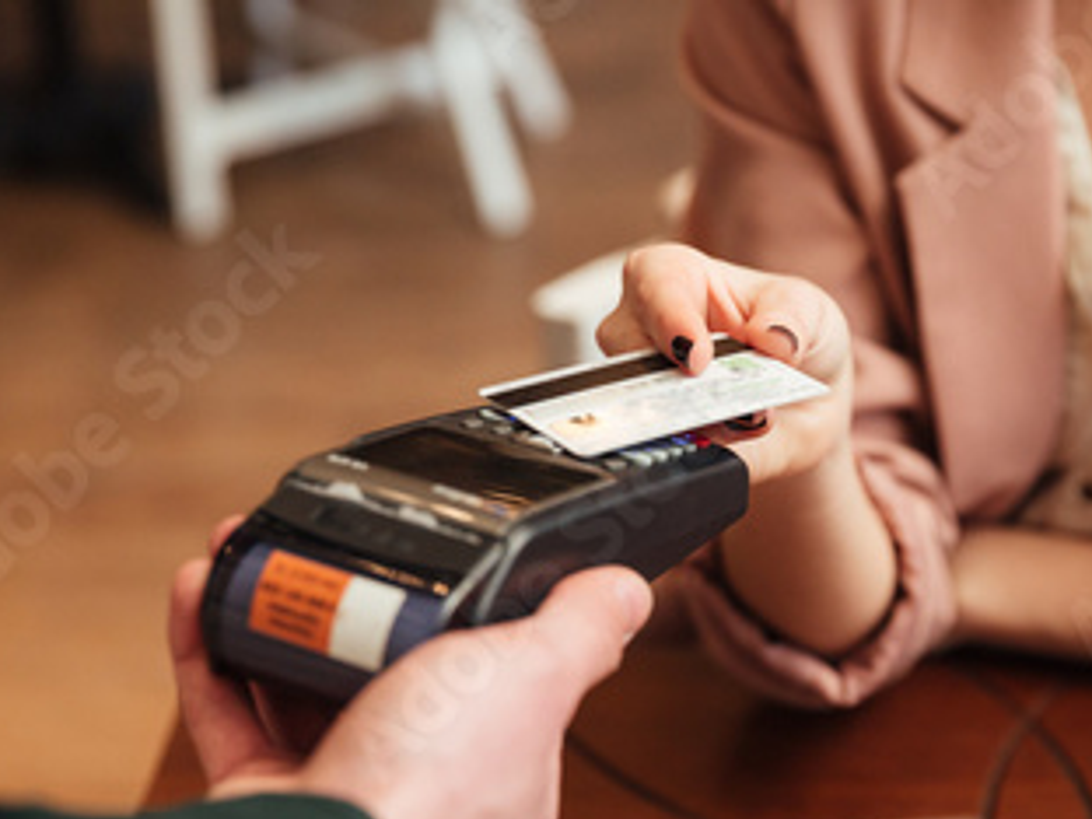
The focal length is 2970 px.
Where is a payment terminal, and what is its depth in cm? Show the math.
Pixel: (446, 540)
Endpoints: (208, 603), (740, 463)
Apparent size = sqrt((740 - 208)^2 + (603 - 463)^2) = 550 px
Physical size ≈ 13.9 cm
Distance = focal length * physical size / apparent size = 2970 * 13.9 / 550 = 75.1 cm
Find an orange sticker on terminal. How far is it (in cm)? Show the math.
Pixel: (299, 600)
Endpoints: (260, 579), (334, 624)
Apparent size = sqrt((334 - 260)^2 + (624 - 579)^2) = 87 px
Physical size ≈ 2.1 cm
Distance = focal length * physical size / apparent size = 2970 * 2.1 / 87 = 71.7 cm
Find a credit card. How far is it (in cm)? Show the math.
Pixel: (649, 397)
Endpoints: (495, 407), (820, 383)
Apparent size = sqrt((820 - 495)^2 + (407 - 383)^2) = 326 px
Physical size ≈ 9.0 cm
Distance = focal length * physical size / apparent size = 2970 * 9.0 / 326 = 82.0 cm
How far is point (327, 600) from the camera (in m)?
0.733
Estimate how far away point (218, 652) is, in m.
0.755
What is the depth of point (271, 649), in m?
0.740
